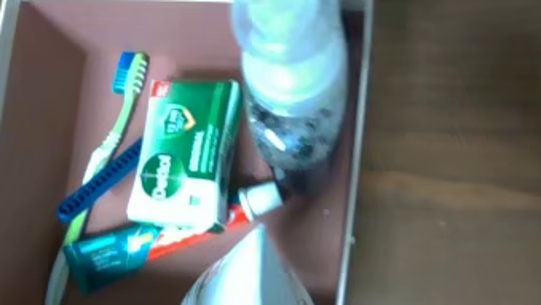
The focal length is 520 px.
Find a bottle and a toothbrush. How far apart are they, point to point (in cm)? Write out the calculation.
Bottle: at (286, 10), depth ≈ 16.7 cm
Toothbrush: at (133, 63), depth ≈ 33.9 cm
Offset in the image plane ≈ 9.5 cm
Depth offset = 33.9 − 16.7 = 17.2 cm
Total distance = √(offset in the image plane² + depth offset²) = √(9.5² + 17.2²) = 19.6 cm
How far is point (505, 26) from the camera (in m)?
0.316
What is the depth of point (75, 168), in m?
0.351
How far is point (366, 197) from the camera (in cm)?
32.2
